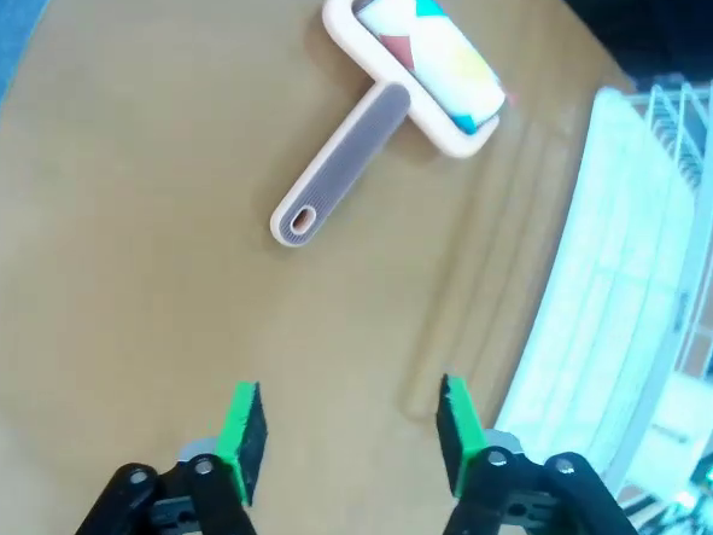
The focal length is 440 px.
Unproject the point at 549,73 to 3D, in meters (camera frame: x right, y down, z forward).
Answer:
(0.170, -0.171, 0.333)

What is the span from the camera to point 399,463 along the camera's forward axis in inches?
13.24

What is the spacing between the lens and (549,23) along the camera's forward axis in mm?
325

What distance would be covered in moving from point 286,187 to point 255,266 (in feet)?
0.161

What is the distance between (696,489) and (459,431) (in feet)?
6.819

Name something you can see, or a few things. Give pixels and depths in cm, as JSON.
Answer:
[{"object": "handle", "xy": [339, 166], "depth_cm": 25.0}]

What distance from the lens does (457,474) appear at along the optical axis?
0.353 ft

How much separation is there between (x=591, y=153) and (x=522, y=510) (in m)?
0.370

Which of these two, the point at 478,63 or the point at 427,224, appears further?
the point at 427,224

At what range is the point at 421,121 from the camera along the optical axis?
271mm

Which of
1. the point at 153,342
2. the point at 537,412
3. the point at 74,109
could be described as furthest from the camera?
the point at 537,412

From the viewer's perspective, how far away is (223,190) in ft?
0.763

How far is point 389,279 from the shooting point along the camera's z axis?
295mm

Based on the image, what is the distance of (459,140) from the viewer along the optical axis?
280mm

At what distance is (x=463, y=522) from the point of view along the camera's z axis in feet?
0.262

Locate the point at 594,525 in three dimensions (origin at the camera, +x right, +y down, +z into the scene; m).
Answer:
(0.054, 0.057, 0.075)

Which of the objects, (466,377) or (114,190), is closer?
(114,190)

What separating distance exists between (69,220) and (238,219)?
95 mm
